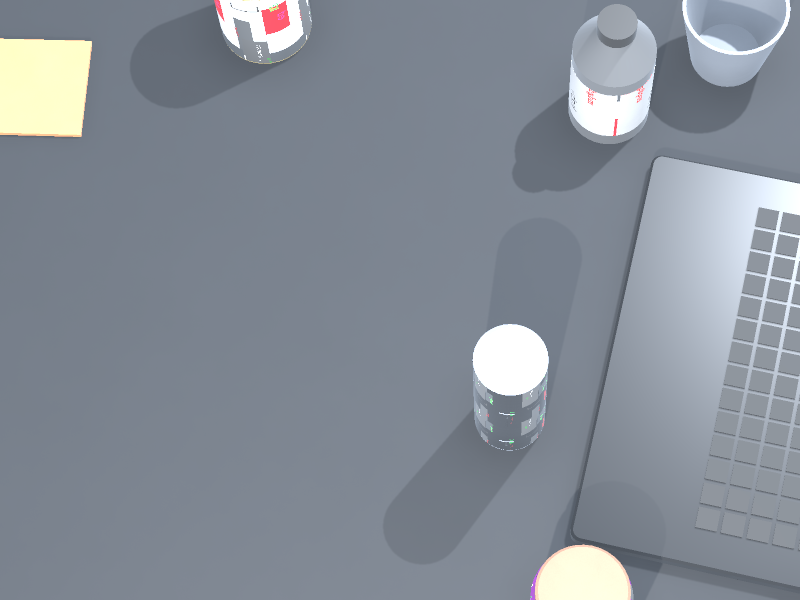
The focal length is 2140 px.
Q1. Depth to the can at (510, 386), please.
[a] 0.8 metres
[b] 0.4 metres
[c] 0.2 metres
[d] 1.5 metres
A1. d

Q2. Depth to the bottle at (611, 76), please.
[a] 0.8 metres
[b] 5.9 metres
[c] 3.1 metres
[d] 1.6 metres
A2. d

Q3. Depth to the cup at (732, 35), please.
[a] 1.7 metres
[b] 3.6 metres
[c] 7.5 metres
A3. a

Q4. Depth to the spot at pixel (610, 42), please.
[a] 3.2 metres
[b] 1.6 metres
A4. b

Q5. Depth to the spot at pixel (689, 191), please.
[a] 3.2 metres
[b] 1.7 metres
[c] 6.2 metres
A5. b

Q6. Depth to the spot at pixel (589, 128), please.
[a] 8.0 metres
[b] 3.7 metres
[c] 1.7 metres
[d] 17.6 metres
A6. c

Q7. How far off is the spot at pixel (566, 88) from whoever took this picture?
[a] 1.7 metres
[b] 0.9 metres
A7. a

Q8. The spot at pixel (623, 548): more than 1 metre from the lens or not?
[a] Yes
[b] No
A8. a

